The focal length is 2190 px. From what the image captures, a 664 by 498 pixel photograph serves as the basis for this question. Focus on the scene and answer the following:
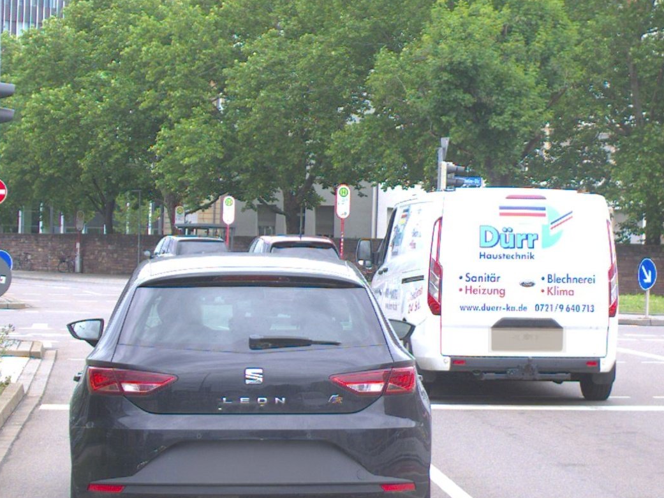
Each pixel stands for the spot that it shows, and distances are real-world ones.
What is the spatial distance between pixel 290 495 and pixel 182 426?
0.55m

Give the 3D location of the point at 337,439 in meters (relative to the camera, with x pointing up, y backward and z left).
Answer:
(-0.81, -9.41, -0.02)

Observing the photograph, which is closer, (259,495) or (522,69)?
(259,495)

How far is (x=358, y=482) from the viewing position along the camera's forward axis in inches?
373

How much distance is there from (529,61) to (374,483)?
63.5 m

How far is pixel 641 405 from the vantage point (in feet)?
67.4

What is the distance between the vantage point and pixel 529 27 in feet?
247

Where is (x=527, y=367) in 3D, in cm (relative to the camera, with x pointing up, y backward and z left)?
(-104, -1931, -172)

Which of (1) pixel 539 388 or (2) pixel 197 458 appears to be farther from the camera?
(1) pixel 539 388

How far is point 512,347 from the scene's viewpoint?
19.3 metres

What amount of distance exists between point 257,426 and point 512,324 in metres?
10.3

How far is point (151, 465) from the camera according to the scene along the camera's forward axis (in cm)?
942

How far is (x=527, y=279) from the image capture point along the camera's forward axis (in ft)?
63.5

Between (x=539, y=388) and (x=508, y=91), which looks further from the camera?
(x=508, y=91)

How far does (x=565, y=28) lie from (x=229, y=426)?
67.1 m

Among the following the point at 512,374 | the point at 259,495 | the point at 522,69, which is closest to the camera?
the point at 259,495

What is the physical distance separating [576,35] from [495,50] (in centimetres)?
577

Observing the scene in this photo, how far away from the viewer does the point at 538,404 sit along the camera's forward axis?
2080 cm

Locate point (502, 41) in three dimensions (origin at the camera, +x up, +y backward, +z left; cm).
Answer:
(682, -7225, -564)

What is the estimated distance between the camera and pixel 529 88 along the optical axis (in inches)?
2843

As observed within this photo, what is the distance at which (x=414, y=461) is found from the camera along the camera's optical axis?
951 centimetres

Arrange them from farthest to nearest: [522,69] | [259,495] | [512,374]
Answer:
[522,69], [512,374], [259,495]

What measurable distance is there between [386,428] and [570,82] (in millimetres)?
66607
